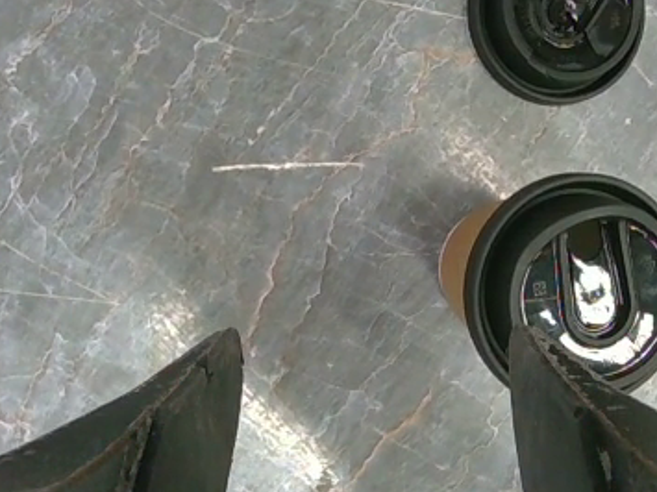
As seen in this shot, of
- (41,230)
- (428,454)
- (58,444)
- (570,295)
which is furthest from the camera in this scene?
(428,454)

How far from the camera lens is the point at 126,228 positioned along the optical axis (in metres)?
0.333

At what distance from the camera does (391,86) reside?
13.49 inches

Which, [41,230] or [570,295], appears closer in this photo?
[570,295]

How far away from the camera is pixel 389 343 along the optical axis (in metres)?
0.352

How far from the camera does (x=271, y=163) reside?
0.338 metres

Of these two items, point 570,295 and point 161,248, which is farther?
point 161,248

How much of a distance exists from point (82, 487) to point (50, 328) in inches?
10.90

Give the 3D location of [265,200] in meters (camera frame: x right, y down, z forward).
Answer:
(-0.029, -0.021, 0.340)

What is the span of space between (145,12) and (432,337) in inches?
7.88

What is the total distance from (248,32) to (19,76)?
0.101 m

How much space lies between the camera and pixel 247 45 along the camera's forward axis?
1.092ft

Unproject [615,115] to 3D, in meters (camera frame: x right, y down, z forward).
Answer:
(0.145, -0.066, 0.358)

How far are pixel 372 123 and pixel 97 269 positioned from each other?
0.142 metres

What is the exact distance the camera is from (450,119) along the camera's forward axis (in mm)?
348

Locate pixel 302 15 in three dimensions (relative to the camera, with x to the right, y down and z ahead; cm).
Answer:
(-1.2, -10.6, 33.5)

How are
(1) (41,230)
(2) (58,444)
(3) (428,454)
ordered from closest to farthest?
(2) (58,444) → (1) (41,230) → (3) (428,454)

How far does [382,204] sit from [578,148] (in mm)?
104

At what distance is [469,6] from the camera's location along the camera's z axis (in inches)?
13.52

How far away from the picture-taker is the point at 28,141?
0.325 meters

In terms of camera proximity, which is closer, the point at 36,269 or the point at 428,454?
the point at 36,269

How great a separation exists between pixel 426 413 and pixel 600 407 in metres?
0.268

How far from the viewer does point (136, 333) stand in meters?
0.337
